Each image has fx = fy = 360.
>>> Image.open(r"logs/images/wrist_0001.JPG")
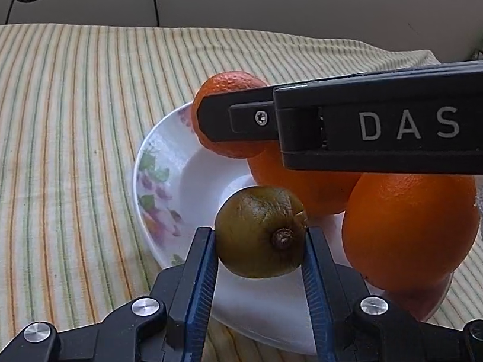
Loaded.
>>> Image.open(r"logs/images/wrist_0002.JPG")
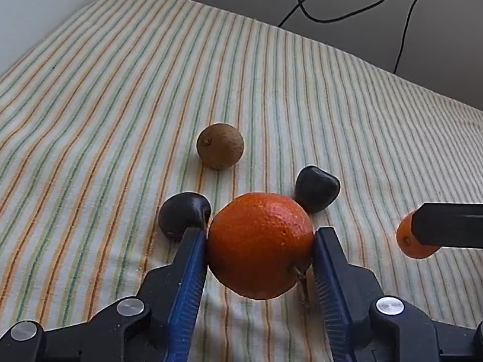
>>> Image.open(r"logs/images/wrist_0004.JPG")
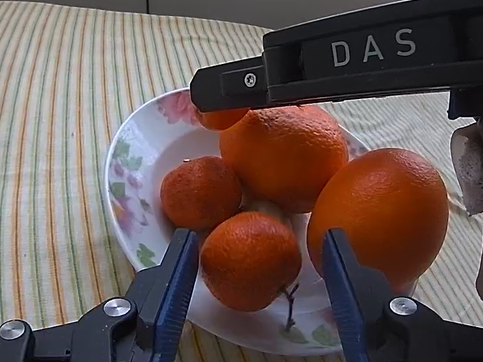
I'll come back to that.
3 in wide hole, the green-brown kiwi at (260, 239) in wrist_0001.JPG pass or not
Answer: Yes.
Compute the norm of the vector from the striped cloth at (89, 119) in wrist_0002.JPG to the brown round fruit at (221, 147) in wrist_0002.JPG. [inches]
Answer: I get 3.2 in.
